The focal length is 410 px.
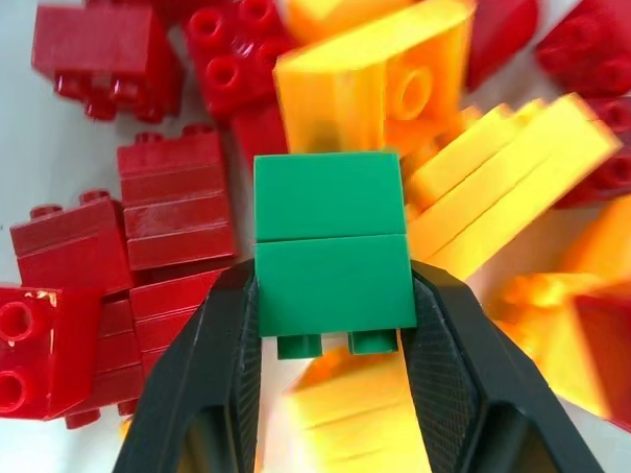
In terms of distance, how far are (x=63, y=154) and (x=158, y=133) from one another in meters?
0.038

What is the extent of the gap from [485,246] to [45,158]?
14.3cm

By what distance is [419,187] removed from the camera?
11.0 centimetres

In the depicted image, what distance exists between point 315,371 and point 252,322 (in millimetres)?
39

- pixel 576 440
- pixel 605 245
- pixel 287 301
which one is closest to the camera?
pixel 576 440

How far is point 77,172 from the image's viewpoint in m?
0.138

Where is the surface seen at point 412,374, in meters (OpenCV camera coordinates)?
(0.021, 0.029, 0.088)

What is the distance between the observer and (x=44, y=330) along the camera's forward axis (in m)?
0.094

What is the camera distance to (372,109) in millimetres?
102

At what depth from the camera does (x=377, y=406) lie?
0.104 meters

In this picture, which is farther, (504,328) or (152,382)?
(504,328)

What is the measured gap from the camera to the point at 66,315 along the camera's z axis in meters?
0.097

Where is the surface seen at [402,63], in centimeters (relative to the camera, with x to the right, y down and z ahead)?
(2.2, -4.3, 10.3)

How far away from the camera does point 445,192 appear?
0.110 meters

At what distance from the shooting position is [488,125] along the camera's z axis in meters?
0.112

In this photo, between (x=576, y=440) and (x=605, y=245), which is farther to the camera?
(x=605, y=245)

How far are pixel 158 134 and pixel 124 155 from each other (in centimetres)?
1.3

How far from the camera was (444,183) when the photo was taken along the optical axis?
110mm

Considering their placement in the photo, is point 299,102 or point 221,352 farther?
point 299,102

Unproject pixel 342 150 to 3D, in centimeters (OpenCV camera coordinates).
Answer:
(0.7, -2.2, 10.8)

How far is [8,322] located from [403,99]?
0.363ft

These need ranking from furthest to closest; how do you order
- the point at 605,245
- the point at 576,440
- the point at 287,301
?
the point at 605,245 → the point at 287,301 → the point at 576,440

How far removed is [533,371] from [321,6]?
0.323 ft
